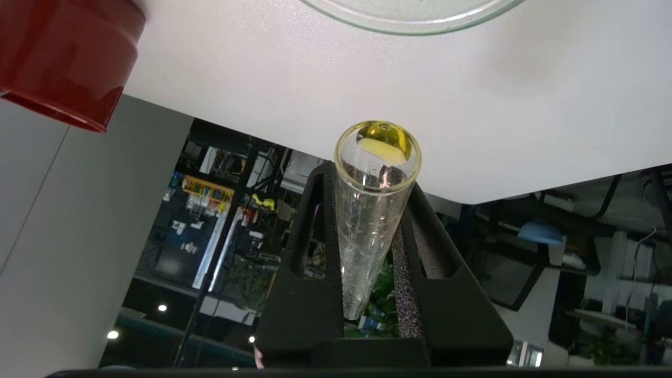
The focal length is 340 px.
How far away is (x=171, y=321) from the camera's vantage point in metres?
3.885

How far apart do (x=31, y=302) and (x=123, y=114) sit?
34.2 centimetres

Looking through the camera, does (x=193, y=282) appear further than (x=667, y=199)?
Yes

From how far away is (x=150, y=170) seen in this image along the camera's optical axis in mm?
786

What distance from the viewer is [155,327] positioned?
12.608 ft

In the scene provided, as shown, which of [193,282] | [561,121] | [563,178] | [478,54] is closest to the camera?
[478,54]

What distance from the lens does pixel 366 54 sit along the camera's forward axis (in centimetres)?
20.8

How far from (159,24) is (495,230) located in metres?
1.962

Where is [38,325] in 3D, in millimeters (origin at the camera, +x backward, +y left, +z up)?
(-567, 498, -235)

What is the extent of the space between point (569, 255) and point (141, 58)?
97.64 inches

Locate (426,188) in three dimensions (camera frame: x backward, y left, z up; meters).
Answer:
(-0.478, -0.132, -0.002)

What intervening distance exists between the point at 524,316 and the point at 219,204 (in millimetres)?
2650

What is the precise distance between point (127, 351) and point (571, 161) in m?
4.625

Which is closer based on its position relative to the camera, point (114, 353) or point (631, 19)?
point (631, 19)

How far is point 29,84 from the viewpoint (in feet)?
0.623

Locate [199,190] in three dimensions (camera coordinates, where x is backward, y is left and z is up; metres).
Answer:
(-2.194, 0.863, -0.025)

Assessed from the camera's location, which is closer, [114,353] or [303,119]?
[303,119]

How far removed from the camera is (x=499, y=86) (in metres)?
0.195

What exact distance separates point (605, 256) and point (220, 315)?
3676 mm

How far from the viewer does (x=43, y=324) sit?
0.578m

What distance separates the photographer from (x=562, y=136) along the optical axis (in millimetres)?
224

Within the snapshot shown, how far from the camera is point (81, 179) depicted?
1.846 feet

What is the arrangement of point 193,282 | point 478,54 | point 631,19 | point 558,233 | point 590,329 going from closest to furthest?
1. point 631,19
2. point 478,54
3. point 558,233
4. point 590,329
5. point 193,282
